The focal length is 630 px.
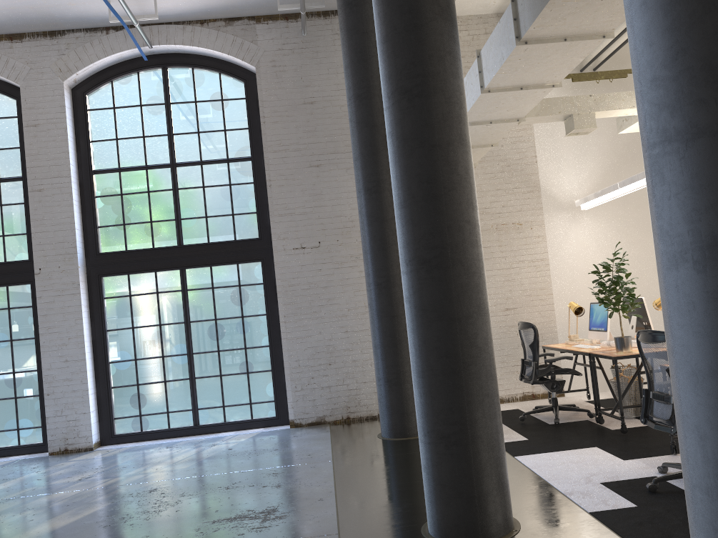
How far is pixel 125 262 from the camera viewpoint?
329 inches

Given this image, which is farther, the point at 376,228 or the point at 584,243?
the point at 584,243

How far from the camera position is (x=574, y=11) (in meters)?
3.66

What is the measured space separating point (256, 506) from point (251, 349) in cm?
375

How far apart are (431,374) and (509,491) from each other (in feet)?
2.87

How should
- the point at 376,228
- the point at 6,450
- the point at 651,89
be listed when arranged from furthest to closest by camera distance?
the point at 6,450 → the point at 376,228 → the point at 651,89

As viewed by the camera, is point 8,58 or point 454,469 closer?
point 454,469

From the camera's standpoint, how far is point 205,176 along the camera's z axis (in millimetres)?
8563

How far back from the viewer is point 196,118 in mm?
8595

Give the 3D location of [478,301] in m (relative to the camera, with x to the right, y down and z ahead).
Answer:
(0.72, 0.20, 3.82)

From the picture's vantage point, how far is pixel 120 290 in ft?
27.5

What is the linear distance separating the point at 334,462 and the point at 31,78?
6.26 metres

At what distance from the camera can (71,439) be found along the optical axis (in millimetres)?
7916

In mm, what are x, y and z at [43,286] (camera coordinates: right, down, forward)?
(-4000, 218, 8024)

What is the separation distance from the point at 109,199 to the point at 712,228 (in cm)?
854

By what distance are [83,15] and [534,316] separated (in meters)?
6.91

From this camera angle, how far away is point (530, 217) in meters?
8.47

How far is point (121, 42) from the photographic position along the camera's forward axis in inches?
326

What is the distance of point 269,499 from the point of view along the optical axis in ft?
16.4

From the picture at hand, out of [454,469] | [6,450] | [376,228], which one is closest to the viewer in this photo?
[454,469]

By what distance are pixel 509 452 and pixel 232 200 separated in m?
4.93

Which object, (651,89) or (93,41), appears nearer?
(651,89)

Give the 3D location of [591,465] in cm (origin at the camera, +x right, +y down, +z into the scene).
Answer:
(185, 156, 502)
